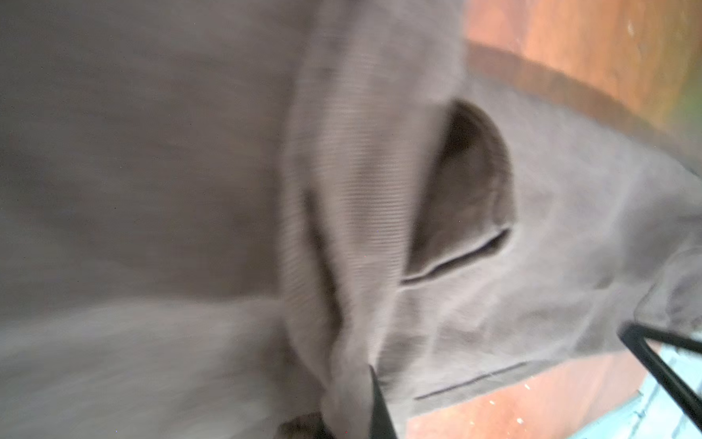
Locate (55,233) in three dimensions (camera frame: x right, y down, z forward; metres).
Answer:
(-0.090, 0.004, 0.083)

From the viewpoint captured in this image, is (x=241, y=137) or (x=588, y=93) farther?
(x=588, y=93)

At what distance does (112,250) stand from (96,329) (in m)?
0.027

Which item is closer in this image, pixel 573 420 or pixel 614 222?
pixel 614 222

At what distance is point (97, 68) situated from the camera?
7.8cm

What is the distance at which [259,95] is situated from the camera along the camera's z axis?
0.092m

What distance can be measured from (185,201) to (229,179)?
0.016 metres

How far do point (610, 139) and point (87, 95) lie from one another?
29.7cm

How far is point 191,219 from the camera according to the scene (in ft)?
0.318

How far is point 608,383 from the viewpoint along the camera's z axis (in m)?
0.412

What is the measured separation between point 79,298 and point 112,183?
0.037 meters

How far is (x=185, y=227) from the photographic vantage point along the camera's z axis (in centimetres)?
9.7

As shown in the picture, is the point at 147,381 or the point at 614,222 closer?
the point at 147,381

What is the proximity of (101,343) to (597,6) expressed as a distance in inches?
11.70

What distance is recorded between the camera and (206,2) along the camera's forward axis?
0.082 m

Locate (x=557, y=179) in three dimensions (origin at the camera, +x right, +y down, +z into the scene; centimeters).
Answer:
(13.7, -2.5, 17.4)

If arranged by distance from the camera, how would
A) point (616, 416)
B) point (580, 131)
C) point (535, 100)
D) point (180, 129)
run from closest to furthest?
point (180, 129) → point (535, 100) → point (580, 131) → point (616, 416)

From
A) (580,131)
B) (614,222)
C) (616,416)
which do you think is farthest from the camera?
(616,416)

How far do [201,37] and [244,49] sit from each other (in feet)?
0.041

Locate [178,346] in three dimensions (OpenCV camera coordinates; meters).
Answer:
(-0.067, 0.047, 0.106)

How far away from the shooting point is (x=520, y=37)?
14.4 centimetres

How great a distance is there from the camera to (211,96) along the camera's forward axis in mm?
89

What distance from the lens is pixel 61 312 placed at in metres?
0.088
